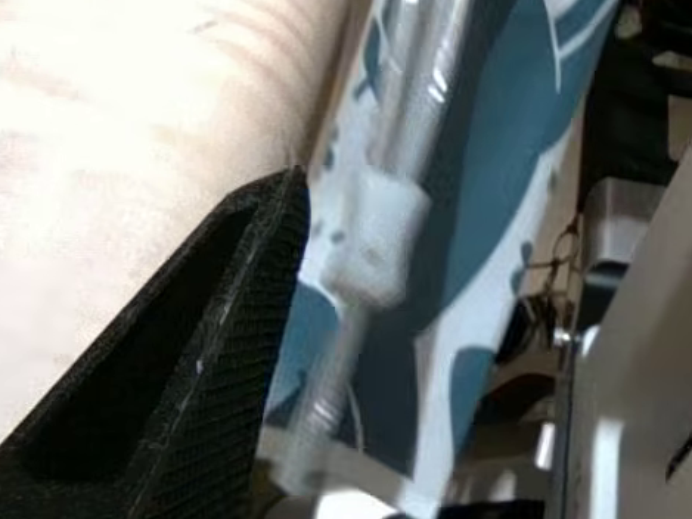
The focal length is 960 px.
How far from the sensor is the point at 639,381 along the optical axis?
334mm

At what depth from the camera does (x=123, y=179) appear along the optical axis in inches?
13.63

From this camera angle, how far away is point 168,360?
98mm

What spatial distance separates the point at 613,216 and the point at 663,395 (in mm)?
148

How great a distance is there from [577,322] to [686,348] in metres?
0.147

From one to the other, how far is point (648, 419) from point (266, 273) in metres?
0.279

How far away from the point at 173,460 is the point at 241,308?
0.068ft

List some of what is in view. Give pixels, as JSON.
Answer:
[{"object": "bag", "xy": [503, 34]}]

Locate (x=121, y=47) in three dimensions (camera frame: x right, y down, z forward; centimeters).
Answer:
(-8.0, -7.8, 37.6)

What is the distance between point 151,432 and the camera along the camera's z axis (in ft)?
0.295

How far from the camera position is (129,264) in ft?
1.078

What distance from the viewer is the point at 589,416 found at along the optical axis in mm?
389

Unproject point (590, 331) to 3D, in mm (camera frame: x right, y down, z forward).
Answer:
(115, 34, 443)

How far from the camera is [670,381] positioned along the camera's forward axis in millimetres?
329

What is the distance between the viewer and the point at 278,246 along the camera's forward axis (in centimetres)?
11.4
